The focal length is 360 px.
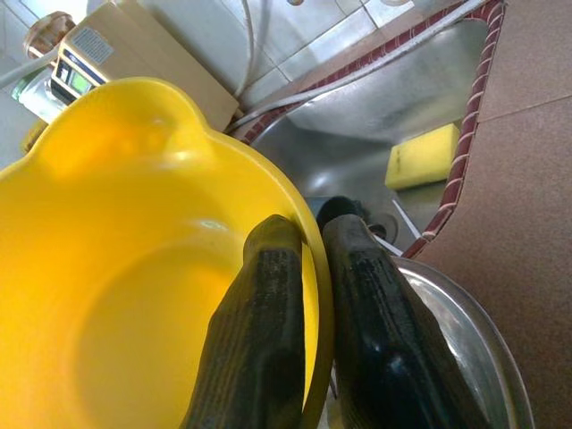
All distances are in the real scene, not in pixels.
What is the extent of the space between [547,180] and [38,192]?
0.700 ft

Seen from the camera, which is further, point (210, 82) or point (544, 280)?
point (210, 82)

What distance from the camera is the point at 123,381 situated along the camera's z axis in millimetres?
141

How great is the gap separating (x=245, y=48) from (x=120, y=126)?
21.57 inches

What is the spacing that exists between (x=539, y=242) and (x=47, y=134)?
0.193m

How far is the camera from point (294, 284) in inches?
2.59

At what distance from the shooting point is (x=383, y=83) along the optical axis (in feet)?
1.448

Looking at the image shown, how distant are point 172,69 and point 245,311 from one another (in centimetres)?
64.5

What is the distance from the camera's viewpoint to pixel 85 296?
0.496 feet

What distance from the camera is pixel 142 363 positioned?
0.469 ft

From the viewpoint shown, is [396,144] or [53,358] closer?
[53,358]

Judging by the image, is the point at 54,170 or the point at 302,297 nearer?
the point at 302,297

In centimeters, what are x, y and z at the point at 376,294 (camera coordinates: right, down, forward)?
(1.6, 1.5, 6.4)

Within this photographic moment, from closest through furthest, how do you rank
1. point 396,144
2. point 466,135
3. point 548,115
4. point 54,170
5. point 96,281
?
point 54,170 < point 96,281 < point 548,115 < point 466,135 < point 396,144

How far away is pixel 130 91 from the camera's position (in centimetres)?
11.9

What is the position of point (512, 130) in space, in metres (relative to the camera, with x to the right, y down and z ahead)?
(0.127, -0.044, 0.200)

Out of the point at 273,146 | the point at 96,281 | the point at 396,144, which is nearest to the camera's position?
the point at 96,281

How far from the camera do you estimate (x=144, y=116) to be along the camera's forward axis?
0.420ft

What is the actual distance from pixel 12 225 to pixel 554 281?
20.3cm

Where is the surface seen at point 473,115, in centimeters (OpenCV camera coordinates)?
(12.2, -6.1, 23.3)

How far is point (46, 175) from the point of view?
128mm

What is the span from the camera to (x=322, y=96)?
19.92 inches

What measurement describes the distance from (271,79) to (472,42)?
1.236 feet
